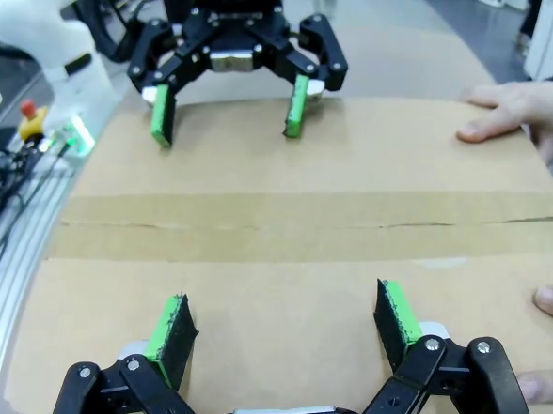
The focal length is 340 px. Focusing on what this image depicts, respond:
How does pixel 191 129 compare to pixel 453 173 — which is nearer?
pixel 453 173

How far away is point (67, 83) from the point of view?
0.506 metres

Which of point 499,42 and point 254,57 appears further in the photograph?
point 499,42

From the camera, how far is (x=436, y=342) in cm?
8.8

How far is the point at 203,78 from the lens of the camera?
0.500 m

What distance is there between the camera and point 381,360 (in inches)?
5.13

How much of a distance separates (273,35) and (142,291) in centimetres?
18.4

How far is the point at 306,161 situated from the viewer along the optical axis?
210 millimetres

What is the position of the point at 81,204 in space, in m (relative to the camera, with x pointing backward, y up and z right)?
(-0.199, 0.003, -0.127)

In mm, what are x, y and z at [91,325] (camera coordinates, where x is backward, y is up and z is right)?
(-147, -59, -92)

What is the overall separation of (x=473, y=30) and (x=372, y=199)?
350.2cm

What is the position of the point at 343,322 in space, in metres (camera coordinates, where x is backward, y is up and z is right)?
(-0.142, -0.050, 0.030)

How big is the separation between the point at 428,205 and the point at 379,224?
3.4cm

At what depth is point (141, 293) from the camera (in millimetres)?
157

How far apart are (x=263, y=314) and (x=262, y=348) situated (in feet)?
0.053

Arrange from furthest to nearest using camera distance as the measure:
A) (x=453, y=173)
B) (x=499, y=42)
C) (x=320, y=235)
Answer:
(x=499, y=42) > (x=453, y=173) > (x=320, y=235)

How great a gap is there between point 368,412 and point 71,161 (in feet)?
2.299

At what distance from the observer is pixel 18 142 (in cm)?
67.8

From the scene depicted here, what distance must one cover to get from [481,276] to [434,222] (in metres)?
0.039

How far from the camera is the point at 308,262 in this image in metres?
0.162

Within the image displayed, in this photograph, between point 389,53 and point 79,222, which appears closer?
point 79,222

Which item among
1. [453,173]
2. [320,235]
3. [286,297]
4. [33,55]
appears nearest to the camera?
[286,297]

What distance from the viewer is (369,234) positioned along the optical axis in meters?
0.172
